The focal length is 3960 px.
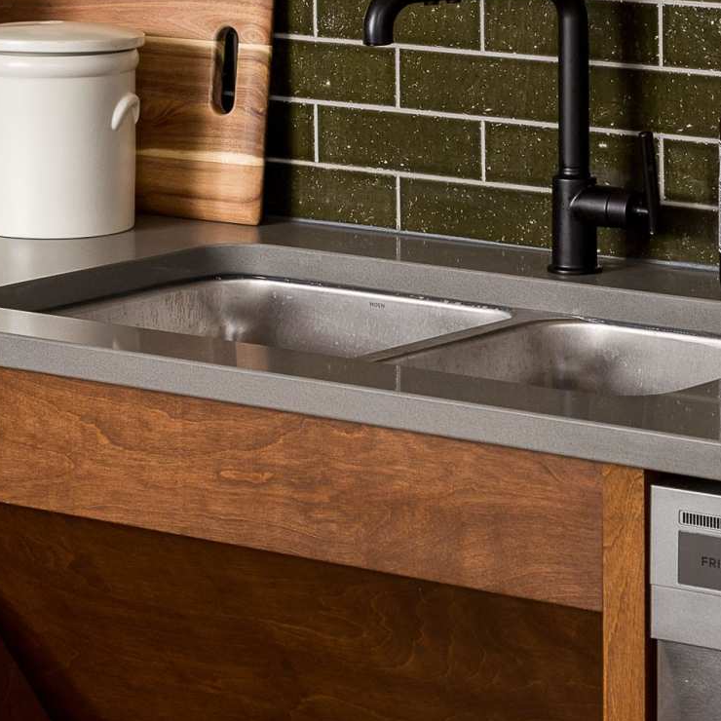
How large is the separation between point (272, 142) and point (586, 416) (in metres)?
1.55

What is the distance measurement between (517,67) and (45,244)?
0.54 metres

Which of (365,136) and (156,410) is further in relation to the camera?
(365,136)

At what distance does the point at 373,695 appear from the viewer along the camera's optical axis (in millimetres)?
3411

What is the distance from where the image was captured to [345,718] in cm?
349

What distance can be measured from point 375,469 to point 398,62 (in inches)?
46.3

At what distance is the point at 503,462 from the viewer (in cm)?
307

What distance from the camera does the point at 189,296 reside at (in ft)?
13.6

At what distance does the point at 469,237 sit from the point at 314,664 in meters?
0.92

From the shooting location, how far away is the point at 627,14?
3997 millimetres

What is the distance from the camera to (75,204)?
13.9 ft

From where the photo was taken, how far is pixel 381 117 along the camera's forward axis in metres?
4.34

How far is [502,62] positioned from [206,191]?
444mm

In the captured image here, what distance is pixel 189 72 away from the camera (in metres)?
4.44

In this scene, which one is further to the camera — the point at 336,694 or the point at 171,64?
the point at 171,64

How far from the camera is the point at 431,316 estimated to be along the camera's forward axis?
4016 millimetres

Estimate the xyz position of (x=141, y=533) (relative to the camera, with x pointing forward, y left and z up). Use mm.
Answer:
(3498, 193, -153)

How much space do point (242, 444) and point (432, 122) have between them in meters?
1.02

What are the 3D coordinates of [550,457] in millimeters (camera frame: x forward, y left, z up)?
(3034, -146, -74)

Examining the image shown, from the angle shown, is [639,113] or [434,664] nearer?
[434,664]

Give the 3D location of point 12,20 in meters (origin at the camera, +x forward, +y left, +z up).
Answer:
(4.68, 0.41, 0.40)
